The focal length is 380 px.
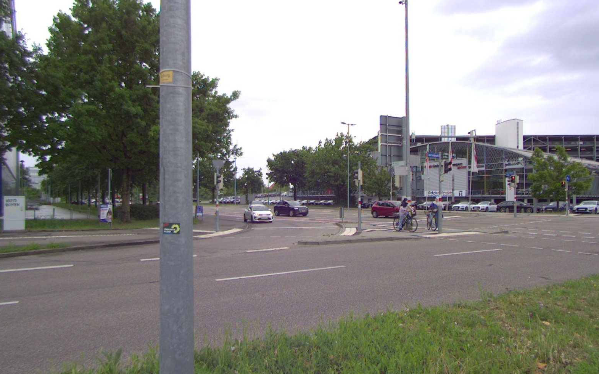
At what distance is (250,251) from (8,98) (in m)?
17.1

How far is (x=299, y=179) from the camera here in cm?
7539

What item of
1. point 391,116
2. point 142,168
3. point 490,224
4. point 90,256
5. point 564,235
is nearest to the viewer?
point 90,256

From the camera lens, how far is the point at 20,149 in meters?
21.3

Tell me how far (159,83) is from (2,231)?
1704 cm

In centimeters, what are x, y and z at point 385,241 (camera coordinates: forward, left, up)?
(1245, -280, -174)

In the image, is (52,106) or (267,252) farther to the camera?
(52,106)

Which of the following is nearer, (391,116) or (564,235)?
(564,235)

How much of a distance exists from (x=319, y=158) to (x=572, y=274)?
187 feet

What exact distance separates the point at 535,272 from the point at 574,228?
45.9 feet

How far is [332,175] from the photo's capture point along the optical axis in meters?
63.3

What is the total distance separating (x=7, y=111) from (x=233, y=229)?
16.6 m

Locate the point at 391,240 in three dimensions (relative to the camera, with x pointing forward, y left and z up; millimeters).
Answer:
(13080, -3158, -1773)

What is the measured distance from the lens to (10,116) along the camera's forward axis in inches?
856

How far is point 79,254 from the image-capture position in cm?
986

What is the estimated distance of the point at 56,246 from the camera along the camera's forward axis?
11314 mm

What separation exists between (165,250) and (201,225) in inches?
450

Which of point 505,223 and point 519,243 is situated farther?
point 505,223

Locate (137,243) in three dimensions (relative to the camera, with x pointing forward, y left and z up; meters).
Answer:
(12.56, 5.55, -1.87)

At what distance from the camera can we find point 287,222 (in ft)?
86.4

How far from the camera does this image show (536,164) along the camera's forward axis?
39879 millimetres

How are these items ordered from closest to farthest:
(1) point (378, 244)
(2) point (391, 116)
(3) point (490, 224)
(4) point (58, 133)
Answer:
(1) point (378, 244) → (4) point (58, 133) → (3) point (490, 224) → (2) point (391, 116)

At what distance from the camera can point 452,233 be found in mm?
15703
